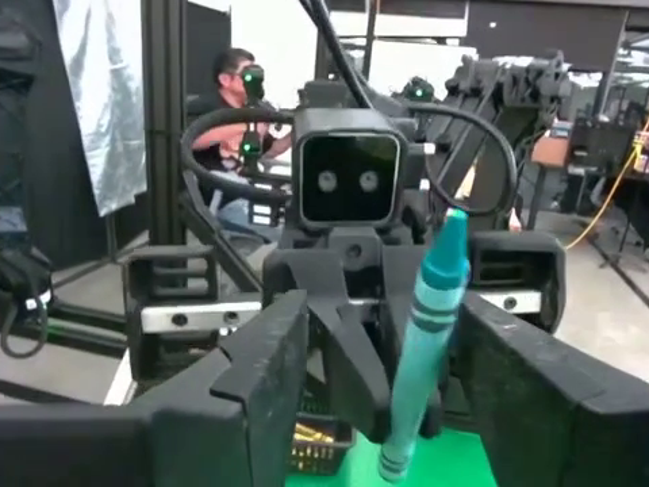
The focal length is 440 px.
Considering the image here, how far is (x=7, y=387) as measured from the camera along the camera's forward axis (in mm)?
1856

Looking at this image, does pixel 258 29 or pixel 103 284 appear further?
pixel 258 29

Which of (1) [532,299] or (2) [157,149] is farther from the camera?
(2) [157,149]

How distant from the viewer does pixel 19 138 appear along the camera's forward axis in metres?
0.606

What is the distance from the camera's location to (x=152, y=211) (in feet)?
1.720

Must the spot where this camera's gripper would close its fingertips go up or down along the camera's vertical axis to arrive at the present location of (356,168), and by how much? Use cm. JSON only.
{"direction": "up", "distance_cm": 5.1}

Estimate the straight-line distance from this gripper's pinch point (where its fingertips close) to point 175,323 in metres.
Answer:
0.107

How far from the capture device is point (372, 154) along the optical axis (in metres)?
0.189

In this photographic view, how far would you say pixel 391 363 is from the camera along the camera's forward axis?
0.137m

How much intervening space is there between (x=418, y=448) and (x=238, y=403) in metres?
0.480

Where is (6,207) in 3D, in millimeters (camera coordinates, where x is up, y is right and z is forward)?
(48, -426, 605)

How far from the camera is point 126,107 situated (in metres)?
2.922

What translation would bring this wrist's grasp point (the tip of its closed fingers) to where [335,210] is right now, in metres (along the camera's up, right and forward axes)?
(0.033, -0.011, 0.091)

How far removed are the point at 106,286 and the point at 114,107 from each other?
1124mm

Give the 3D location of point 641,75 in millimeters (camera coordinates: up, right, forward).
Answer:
(1672, 3148, 4149)

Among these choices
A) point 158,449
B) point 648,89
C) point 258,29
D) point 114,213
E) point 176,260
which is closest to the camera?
point 158,449

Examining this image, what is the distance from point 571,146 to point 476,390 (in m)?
4.014

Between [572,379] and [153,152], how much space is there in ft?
1.685

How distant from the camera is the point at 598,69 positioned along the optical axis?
13.833ft

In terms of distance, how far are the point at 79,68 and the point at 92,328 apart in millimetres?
2399

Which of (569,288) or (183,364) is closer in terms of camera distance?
(183,364)

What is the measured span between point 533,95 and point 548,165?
3654 millimetres

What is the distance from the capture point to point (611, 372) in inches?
2.56

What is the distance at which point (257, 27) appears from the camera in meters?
3.494

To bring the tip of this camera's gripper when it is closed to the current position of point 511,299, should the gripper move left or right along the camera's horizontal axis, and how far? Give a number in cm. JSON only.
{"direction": "right", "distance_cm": 6.8}

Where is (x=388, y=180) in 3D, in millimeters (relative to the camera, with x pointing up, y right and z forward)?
(28, 29, 196)

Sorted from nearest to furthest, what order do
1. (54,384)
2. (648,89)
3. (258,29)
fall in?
(54,384), (258,29), (648,89)
